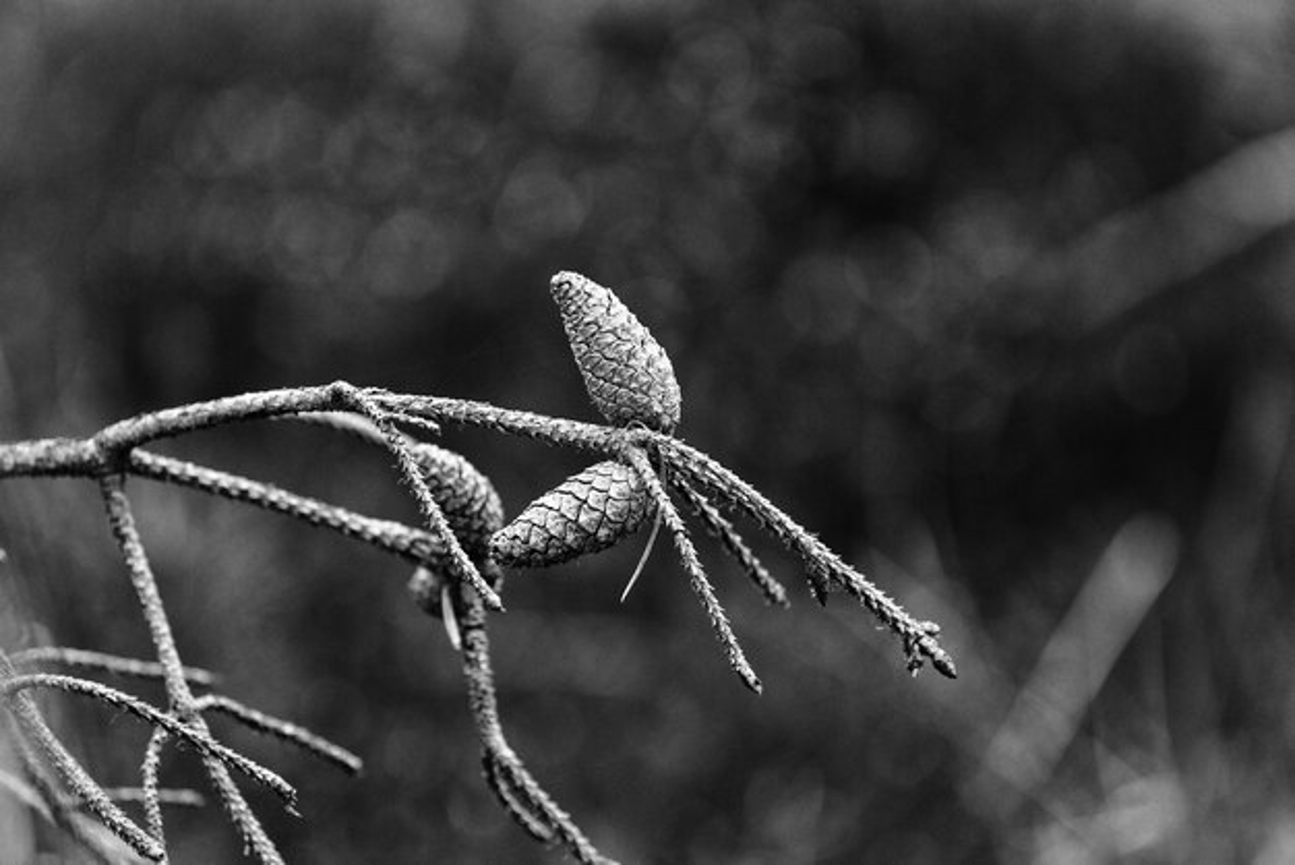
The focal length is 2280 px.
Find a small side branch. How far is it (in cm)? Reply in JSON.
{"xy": [694, 570], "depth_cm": 50.6}
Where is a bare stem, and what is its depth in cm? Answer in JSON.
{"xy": [809, 551], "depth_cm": 51.7}
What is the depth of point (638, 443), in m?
0.536
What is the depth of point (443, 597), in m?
0.597
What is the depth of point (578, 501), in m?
0.529
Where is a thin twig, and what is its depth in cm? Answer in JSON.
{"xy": [292, 505], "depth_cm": 57.9}
